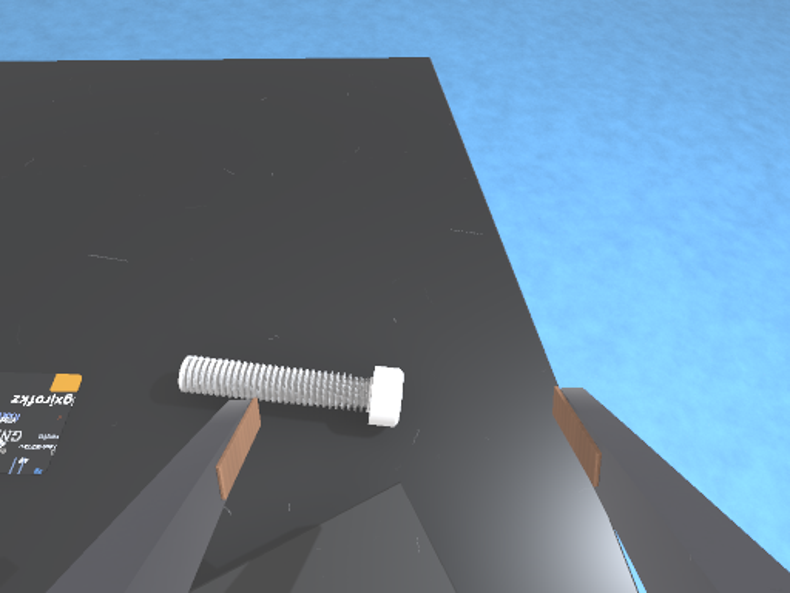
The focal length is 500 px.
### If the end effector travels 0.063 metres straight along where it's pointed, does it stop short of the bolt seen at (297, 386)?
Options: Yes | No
Yes

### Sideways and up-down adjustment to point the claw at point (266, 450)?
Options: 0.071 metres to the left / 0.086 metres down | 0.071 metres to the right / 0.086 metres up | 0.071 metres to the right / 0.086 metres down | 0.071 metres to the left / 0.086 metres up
0.071 metres to the left / 0.086 metres down

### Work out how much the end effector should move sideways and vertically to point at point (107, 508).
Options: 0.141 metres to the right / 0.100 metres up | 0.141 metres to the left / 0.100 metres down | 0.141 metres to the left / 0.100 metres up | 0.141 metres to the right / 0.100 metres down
0.141 metres to the left / 0.100 metres down

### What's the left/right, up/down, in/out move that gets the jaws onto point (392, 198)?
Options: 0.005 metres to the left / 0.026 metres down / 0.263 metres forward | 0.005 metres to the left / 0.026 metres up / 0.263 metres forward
0.005 metres to the left / 0.026 metres up / 0.263 metres forward

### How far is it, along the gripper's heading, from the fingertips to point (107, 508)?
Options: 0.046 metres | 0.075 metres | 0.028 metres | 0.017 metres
0.075 metres

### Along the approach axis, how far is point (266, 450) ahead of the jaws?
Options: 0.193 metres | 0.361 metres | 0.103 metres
0.103 metres

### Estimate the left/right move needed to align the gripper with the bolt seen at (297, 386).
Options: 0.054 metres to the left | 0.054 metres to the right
0.054 metres to the left

